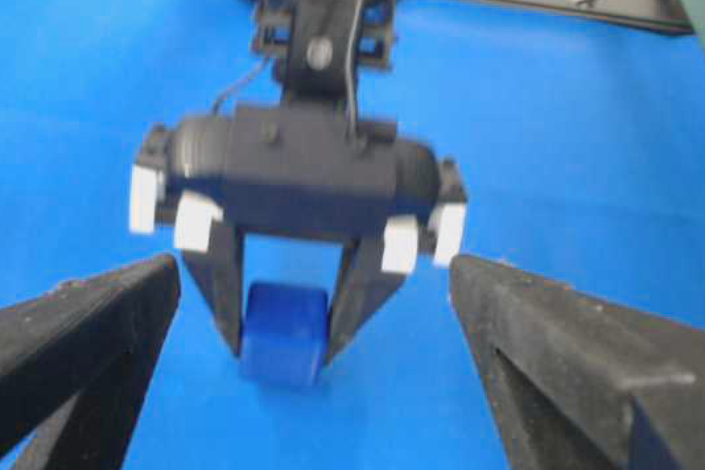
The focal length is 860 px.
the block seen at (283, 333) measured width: 38 millimeters.
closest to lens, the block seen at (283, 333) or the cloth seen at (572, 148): The block.
